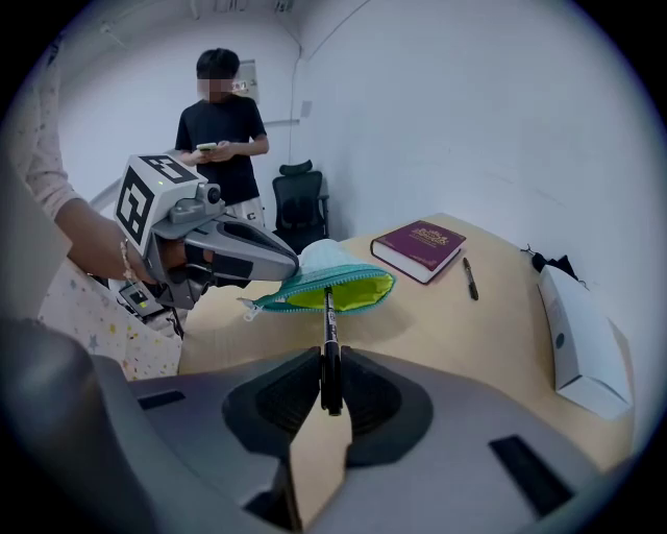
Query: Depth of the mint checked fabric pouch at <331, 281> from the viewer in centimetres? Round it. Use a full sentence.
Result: Looking through the camera, the mint checked fabric pouch at <331, 281> is about 15 centimetres away.
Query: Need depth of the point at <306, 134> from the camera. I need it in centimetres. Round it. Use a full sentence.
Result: The camera's distance to the point at <306, 134> comes out to 131 centimetres.
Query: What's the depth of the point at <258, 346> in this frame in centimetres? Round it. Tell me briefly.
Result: The depth of the point at <258, 346> is 22 centimetres.
